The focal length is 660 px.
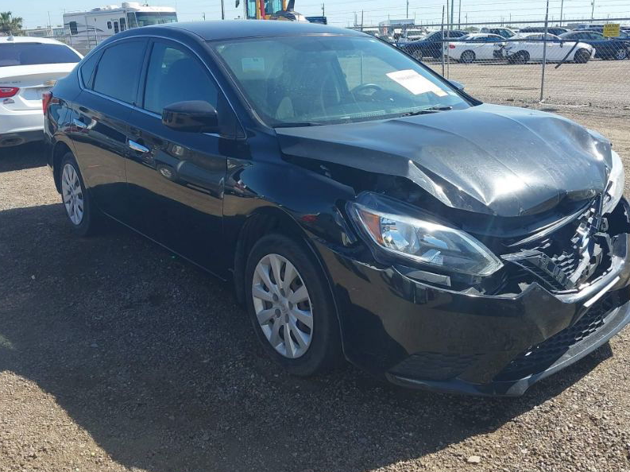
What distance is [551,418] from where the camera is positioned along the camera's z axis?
3.04 metres

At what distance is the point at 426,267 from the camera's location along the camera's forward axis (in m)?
2.78

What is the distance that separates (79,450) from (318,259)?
1352mm

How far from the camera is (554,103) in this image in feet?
45.5

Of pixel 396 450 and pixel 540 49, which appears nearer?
pixel 396 450

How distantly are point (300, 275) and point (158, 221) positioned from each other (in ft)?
5.41

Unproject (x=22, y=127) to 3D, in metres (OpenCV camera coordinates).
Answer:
(-3.62, -1.35, 8.31)

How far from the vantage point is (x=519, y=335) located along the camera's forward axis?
277 cm

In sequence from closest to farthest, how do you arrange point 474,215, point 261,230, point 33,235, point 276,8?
point 474,215, point 261,230, point 33,235, point 276,8

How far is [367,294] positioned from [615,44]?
26621 millimetres

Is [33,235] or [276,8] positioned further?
[276,8]

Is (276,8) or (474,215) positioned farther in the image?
(276,8)

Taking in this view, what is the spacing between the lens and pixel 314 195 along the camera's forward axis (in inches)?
123

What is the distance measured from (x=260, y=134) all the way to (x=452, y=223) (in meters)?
1.21

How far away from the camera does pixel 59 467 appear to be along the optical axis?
2.90 meters

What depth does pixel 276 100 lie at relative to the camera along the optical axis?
12.5 feet

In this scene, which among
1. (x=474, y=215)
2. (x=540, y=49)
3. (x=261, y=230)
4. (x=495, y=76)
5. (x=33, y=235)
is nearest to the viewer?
(x=474, y=215)

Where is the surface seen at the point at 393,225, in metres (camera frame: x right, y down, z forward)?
(0.34, -0.05, 2.85)

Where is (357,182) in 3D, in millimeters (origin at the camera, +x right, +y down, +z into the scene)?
(193, -246, 3034)

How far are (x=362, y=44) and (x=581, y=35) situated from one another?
2822cm

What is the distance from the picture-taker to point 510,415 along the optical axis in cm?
309

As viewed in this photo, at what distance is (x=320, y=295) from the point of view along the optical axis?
10.1ft

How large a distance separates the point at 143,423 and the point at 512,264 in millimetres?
1857
